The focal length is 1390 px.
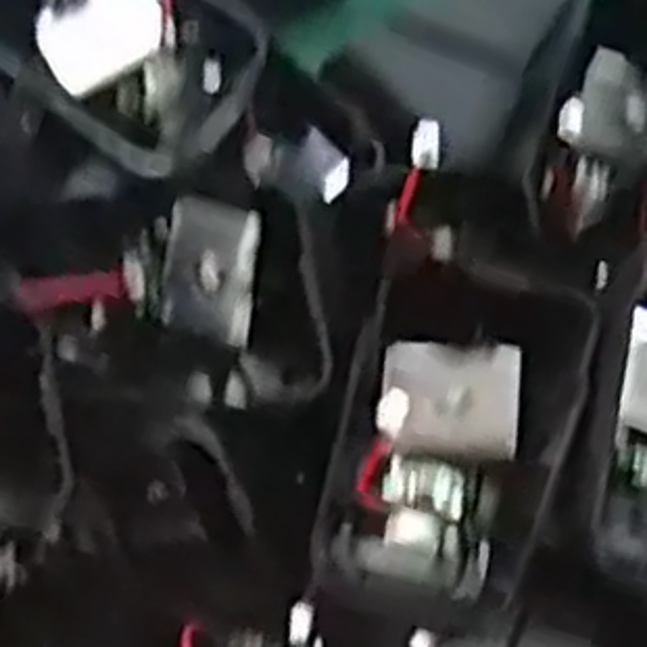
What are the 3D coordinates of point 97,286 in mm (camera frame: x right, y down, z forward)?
(-47, -7, 295)

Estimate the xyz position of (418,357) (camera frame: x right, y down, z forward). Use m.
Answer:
(0.019, 0.007, 0.281)

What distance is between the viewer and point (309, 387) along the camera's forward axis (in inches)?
11.04

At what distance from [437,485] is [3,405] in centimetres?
8.7

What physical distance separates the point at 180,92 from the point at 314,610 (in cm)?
12.8

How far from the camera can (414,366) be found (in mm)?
281

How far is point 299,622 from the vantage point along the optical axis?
277 mm

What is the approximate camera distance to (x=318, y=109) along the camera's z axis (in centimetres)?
33.3

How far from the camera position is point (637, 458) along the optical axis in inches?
10.75

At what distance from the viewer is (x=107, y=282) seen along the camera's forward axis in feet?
0.968

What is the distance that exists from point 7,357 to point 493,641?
11.2cm

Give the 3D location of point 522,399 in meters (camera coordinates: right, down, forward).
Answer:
(0.041, 0.016, 0.279)

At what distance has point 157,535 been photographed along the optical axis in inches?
11.80

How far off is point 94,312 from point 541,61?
11.4 centimetres

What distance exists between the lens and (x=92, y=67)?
343mm

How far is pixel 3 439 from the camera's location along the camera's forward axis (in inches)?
10.68
